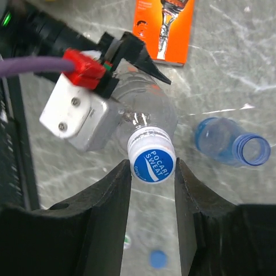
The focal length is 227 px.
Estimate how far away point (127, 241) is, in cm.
44.4
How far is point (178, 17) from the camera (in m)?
0.39
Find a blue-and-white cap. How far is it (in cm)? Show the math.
Location: (152, 159)
Opposite edges: (145, 125), (157, 183)
Size in pixels = sqrt((157 - 145)^2 + (183 - 125)^2) = 59 px
True size ≈ 3.9 cm
Depth = focal length * true size / size in pixels = 227 * 3.9 / 59 = 15.0 cm
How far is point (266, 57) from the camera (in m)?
0.42
